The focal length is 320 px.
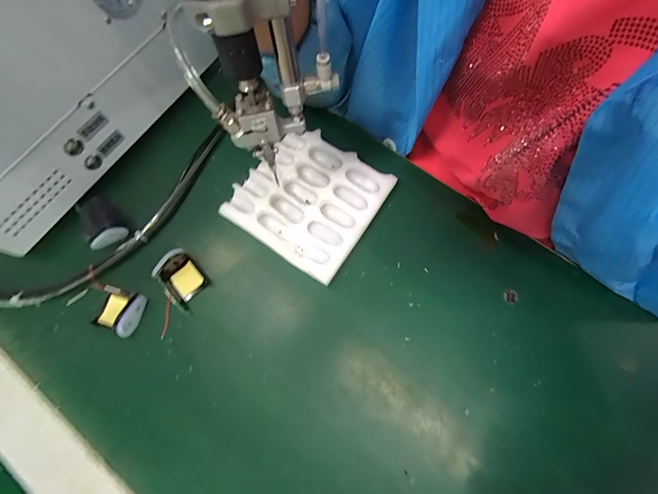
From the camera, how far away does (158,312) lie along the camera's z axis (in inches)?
11.92

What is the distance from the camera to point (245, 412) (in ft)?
0.923

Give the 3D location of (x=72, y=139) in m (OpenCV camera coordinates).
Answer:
(-0.231, -0.097, 0.285)

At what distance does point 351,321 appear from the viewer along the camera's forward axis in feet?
0.982

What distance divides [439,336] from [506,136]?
0.184 meters

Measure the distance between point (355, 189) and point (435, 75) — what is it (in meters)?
0.122

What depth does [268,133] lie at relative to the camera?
0.212 m

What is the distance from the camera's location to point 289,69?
18.7 centimetres

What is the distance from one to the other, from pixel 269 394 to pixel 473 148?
0.981ft

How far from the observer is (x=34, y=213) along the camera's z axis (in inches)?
11.52

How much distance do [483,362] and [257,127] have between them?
0.883 feet

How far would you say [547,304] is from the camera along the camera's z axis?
0.979ft

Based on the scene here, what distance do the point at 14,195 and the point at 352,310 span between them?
1.018ft

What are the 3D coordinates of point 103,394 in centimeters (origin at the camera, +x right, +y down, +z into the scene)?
(-19.6, 12.8, 27.5)

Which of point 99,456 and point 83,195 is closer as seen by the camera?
point 99,456

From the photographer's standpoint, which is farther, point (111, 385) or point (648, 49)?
point (111, 385)

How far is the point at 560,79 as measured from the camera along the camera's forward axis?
0.682ft

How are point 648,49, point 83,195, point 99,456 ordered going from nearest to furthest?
point 648,49 < point 99,456 < point 83,195

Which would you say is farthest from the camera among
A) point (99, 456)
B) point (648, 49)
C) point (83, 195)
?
point (83, 195)

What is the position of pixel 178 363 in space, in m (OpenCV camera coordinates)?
(-0.137, 0.106, 0.288)

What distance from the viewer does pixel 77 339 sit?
0.969 feet

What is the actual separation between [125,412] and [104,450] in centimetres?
3.1
